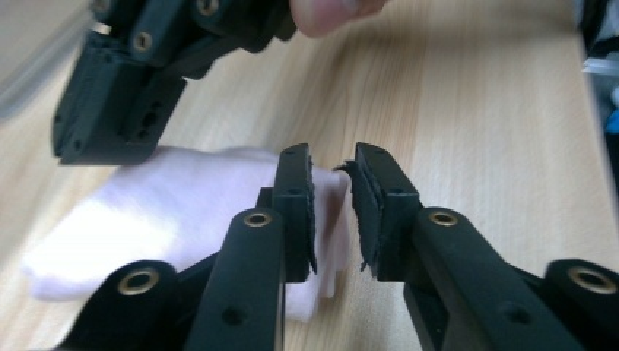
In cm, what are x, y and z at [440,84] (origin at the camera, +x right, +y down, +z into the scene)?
(6.8, -4.8, 16.5)

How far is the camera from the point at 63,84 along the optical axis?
0.589 feet

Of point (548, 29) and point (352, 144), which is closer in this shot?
point (352, 144)

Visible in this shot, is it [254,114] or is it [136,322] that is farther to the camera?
[254,114]

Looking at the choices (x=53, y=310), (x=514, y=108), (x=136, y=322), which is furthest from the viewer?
(x=514, y=108)

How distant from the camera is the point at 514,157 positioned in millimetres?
143

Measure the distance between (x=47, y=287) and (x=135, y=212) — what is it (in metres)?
0.031

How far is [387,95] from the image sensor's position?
16.3 centimetres

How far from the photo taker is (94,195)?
0.099m

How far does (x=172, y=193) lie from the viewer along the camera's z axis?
0.100m

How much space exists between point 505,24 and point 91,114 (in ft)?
0.700

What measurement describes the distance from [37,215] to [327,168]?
0.431ft

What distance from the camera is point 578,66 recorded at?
0.546 feet

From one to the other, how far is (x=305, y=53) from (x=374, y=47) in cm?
3.9

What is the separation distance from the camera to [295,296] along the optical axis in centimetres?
9.2

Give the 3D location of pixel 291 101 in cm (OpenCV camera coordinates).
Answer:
(-1.0, -3.8, 16.4)

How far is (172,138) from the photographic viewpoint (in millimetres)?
157

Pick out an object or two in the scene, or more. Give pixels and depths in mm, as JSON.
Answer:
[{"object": "soft white folded cloth", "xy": [174, 212], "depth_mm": 98}]
